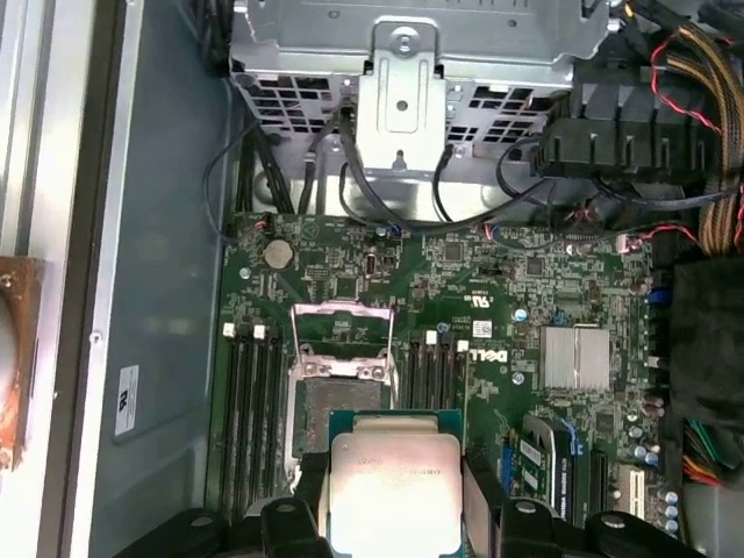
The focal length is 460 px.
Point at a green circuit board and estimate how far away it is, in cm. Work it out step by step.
Location: (484, 297)
Endpoints: (215, 360), (645, 375)
Size in the image = sqrt((645 - 215)^2 + (375 - 360)^2) = 430 px
True size ≈ 30.0 cm
Depth = focal length * true size / size in the image = 460 * 30.0 / 430 = 32.1 cm
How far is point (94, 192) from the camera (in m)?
0.178
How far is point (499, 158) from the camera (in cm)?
32.1
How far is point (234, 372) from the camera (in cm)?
31.7
